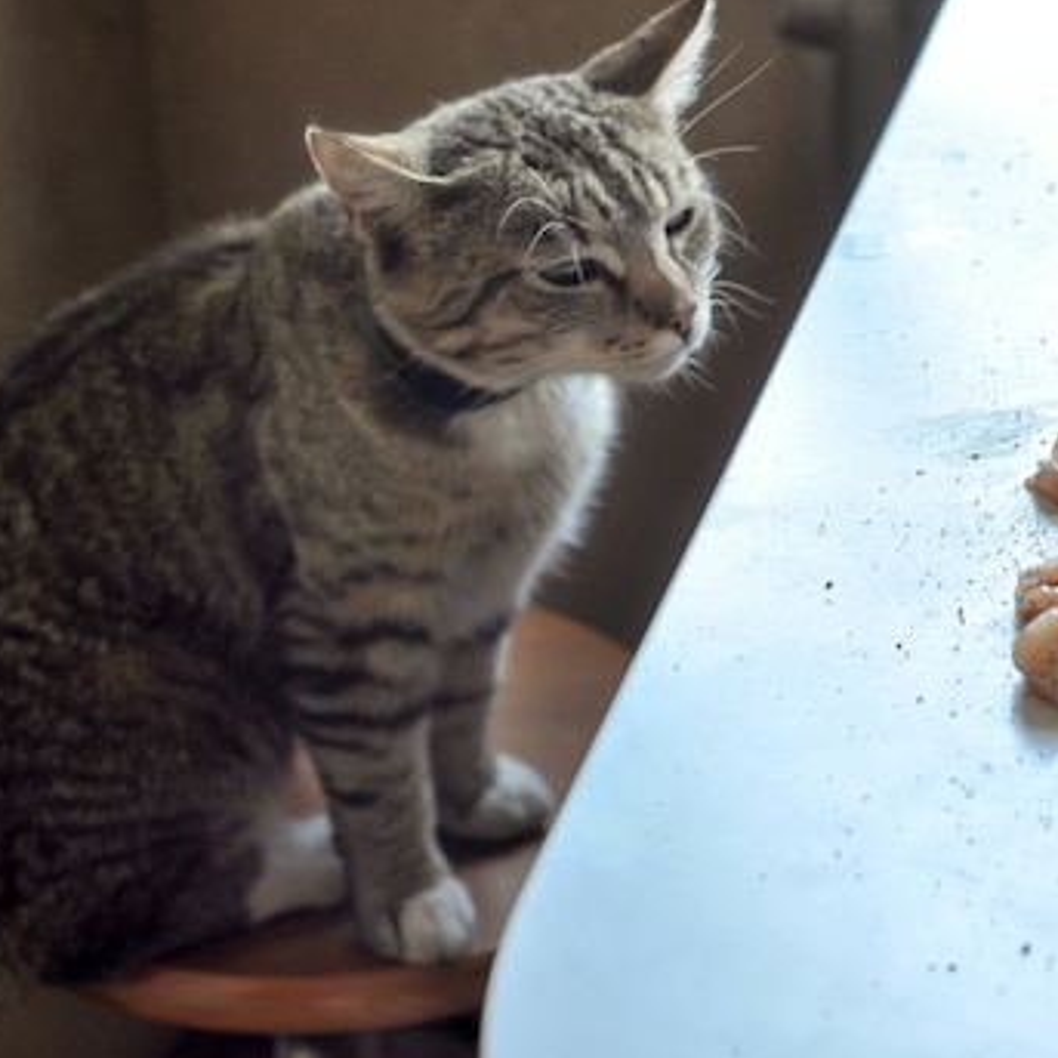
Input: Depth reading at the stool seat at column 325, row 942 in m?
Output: 1.25 metres
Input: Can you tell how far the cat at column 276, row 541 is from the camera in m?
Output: 1.20 metres
